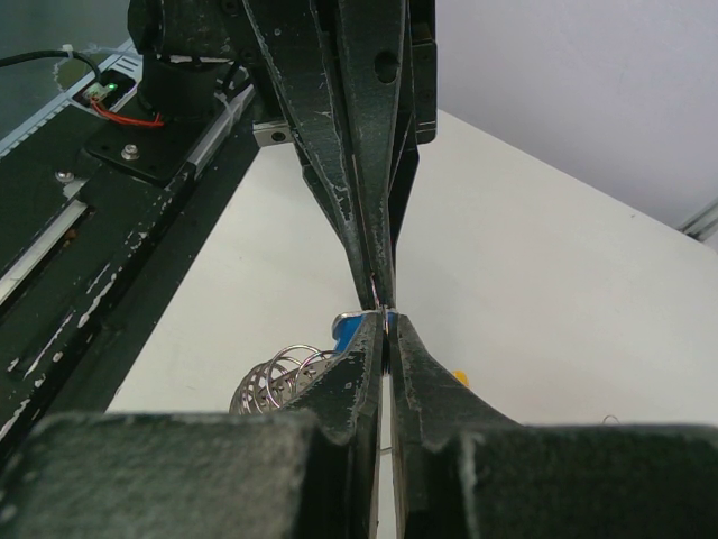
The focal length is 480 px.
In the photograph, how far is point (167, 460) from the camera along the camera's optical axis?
3.3 centimetres

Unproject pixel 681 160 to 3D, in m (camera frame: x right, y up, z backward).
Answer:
(0.509, 0.173, -0.723)

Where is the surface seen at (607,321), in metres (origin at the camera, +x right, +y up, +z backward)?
(0.287, -0.060, -0.538)

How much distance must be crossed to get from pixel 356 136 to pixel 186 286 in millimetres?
265

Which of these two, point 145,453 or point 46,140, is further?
point 46,140

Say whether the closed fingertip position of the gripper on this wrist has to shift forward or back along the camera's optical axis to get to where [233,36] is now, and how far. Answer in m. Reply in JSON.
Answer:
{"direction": "forward", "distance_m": 0.026}

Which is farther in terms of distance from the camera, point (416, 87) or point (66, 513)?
point (416, 87)

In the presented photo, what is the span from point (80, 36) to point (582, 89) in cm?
63.0

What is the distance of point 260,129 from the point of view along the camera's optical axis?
0.213 metres

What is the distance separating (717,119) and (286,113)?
2.515 feet

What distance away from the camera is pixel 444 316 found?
0.455m

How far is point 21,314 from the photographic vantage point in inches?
12.74

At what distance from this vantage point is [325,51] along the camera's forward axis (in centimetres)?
14.7

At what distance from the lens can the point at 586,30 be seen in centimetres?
62.3

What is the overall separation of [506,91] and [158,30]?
506 mm

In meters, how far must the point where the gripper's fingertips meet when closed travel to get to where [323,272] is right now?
0.288

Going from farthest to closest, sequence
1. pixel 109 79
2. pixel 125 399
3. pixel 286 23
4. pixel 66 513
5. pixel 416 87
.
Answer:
pixel 109 79 → pixel 125 399 → pixel 416 87 → pixel 286 23 → pixel 66 513

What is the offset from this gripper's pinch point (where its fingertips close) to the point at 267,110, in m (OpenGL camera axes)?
(-0.047, 0.085, -0.060)

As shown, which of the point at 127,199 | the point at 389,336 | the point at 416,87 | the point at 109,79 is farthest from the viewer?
the point at 109,79

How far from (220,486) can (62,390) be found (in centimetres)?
34.3

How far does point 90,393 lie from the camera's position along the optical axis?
320mm

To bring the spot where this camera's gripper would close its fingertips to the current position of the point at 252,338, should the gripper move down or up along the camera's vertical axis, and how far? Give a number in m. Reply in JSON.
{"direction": "down", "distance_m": 0.035}

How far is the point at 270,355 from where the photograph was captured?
1.213 feet

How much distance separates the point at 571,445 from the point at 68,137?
474mm

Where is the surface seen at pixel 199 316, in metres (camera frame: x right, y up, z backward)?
(-0.119, -0.035, -0.368)

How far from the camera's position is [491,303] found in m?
0.488
